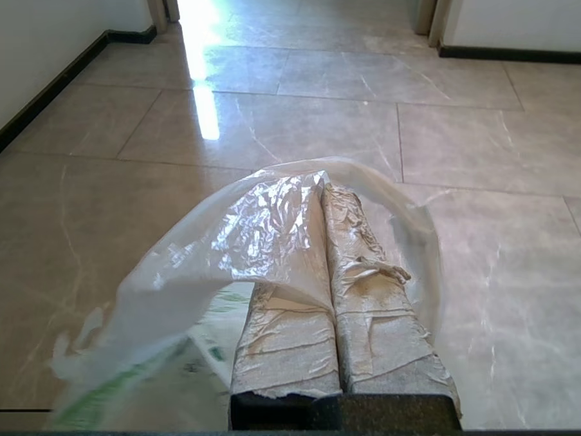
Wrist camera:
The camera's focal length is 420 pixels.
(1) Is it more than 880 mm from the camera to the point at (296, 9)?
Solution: yes
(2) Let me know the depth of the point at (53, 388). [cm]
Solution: around 72.4 cm
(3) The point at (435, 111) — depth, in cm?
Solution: around 135.9 cm
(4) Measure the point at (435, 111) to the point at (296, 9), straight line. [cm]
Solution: around 101.6 cm
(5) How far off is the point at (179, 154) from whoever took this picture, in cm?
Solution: around 120.0 cm
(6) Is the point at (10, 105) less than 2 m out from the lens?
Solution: yes
